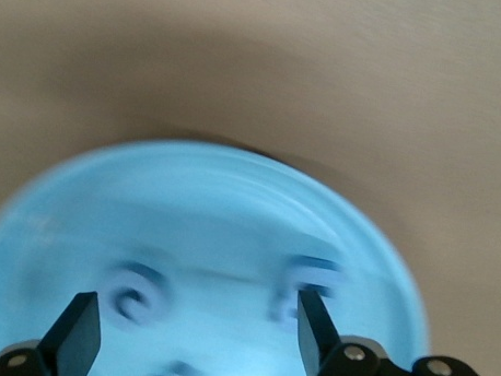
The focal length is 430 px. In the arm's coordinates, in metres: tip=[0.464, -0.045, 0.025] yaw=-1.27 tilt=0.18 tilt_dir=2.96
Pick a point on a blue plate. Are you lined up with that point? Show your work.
Blue plate: at (197, 238)
Going straight down, the gripper lands at: (206, 268)
Offset right in the image ≈ -0.004 m
Offset up in the image ≈ 0.015 m
Image right, in the arm's axes = (cos(yaw), sin(yaw)) = (cos(-1.27), sin(-1.27)) = (0.296, -0.955)
Image up, in the arm's axes = (-sin(yaw), cos(yaw)) = (0.955, 0.296)
Move = offset right × image right + offset up × image up = -0.004 × (0.296, -0.955) + 0.015 × (0.955, 0.296) = (0.013, 0.008) m
Goal = tip + move = (0.464, -0.045) + (0.013, 0.008) = (0.477, -0.037) m
Length of the move = √(0.013² + 0.008²) = 0.015 m
Lined up (within 0.02 m)? 0.015 < 0.02, so yes
